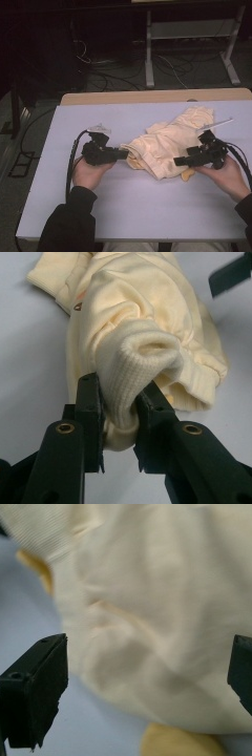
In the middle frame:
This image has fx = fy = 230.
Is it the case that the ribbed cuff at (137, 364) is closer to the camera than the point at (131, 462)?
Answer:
yes
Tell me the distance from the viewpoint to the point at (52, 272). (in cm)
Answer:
21.7 cm or so.
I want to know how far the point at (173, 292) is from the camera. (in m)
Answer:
Its depth is about 0.167 m.
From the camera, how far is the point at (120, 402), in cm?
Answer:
It's roughly 9.2 cm from the lens.
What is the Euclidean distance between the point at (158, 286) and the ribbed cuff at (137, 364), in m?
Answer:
Roughly 0.091 m.
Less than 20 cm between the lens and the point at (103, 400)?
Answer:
yes
